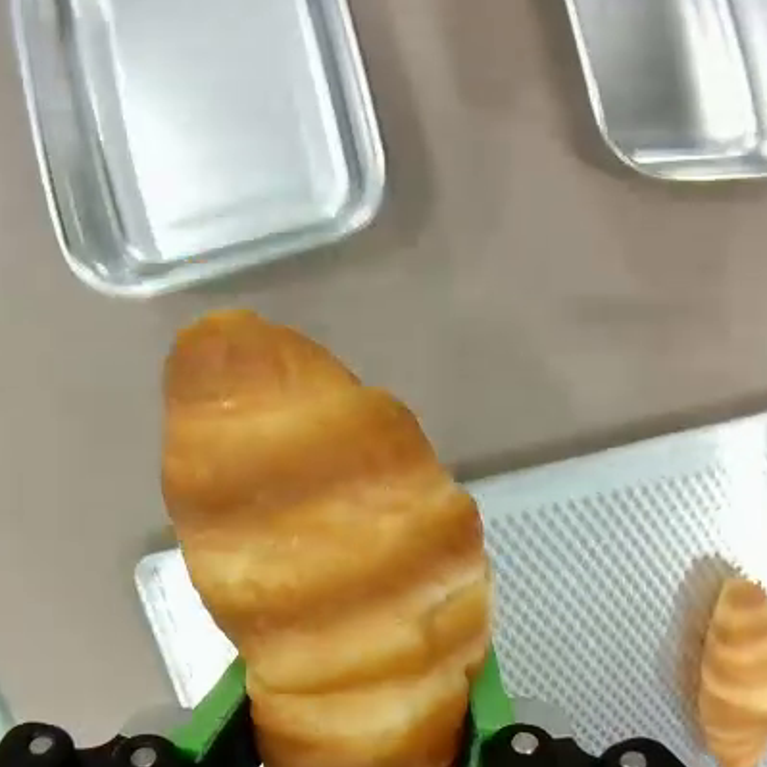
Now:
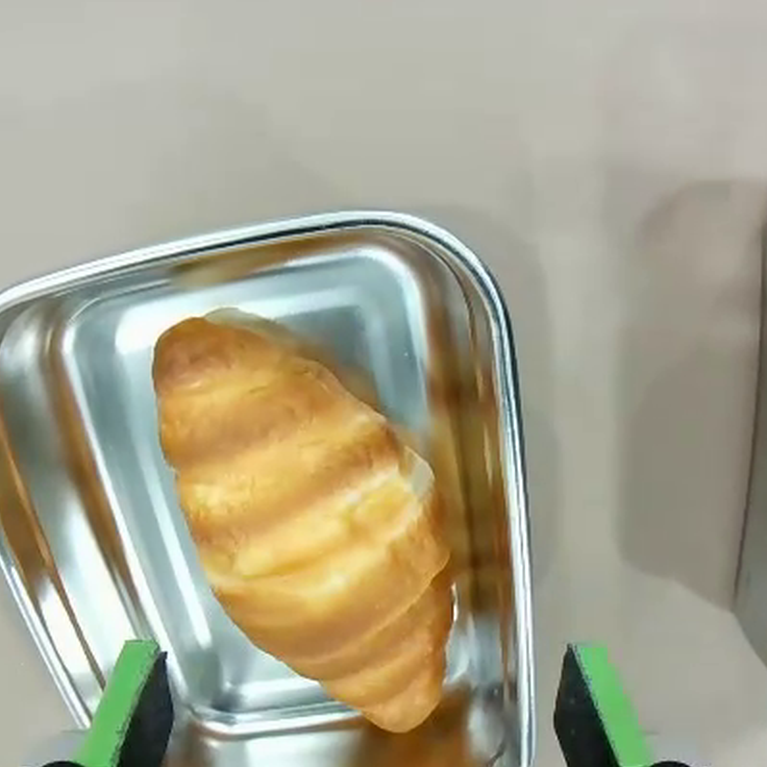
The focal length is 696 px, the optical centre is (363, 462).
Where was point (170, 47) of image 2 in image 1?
out of view
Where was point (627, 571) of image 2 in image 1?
[469, 109]
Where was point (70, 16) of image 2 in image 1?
out of view
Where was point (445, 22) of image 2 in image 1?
out of view
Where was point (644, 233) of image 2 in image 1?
out of view
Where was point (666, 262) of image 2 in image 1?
out of view
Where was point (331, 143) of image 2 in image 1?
out of view
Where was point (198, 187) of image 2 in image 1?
out of view
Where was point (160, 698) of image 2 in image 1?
on the gripper
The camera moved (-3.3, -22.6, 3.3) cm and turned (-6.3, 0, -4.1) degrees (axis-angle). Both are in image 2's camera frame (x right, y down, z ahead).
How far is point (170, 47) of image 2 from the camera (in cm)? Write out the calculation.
Same point in image 1: out of view, so can't triangulate
Depth by eye ≈ 16.1 cm
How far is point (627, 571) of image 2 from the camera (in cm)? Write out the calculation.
Same point in image 1: (469, 109)
Lens distortion: too large to triangulate
Depth by eye ≈ 23.3 cm
